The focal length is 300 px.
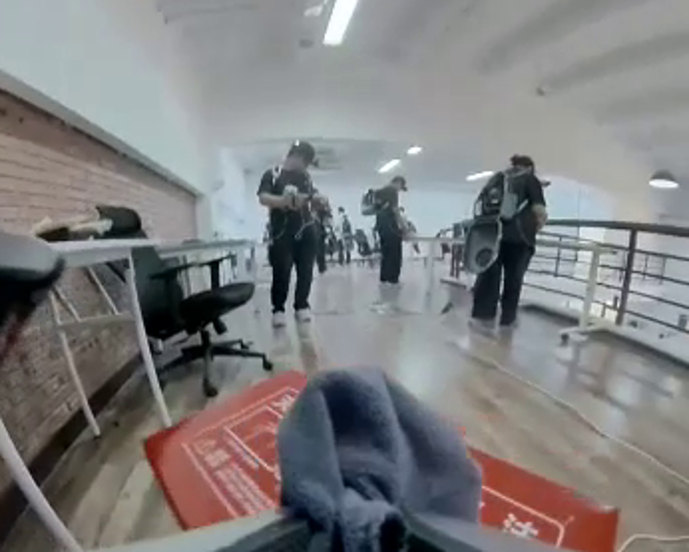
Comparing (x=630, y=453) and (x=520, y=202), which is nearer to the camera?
(x=630, y=453)

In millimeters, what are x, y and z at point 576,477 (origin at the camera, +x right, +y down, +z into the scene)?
(732, 575, 645)

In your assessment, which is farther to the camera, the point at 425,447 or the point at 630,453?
the point at 630,453

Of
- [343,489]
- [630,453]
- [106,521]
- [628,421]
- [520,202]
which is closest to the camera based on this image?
[343,489]

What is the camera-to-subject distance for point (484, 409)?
1059mm

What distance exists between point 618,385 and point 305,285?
2.303 metres

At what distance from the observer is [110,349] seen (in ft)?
4.956

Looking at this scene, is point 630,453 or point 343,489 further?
point 630,453

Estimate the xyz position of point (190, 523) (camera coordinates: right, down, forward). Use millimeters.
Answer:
(-106, 154, 142)

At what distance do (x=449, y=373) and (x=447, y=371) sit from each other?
0.057ft

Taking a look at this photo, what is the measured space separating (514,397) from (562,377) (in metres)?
0.378

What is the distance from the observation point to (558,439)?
0.828 m

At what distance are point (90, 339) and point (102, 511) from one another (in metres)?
1.030

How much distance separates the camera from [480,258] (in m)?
2.219

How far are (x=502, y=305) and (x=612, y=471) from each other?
1.602 meters

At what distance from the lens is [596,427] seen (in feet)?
2.808

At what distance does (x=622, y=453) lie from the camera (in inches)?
27.40

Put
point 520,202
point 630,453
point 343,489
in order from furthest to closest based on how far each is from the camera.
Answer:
1. point 520,202
2. point 630,453
3. point 343,489

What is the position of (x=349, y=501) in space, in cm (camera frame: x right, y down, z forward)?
(0.1, 7.2, 8.0)

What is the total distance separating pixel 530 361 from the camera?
1.441 m

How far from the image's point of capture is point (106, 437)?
3.200ft

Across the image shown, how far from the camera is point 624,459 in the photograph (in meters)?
0.670

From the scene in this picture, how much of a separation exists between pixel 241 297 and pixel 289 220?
3.358 ft
